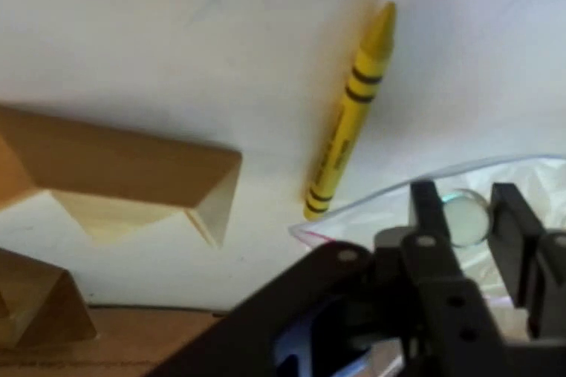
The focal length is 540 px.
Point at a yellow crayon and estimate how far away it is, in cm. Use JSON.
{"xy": [374, 53], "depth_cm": 12.7}
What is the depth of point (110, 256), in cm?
18.6
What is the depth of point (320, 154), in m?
0.165
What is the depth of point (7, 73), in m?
0.118
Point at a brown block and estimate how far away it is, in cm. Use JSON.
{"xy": [123, 177], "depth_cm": 13.2}
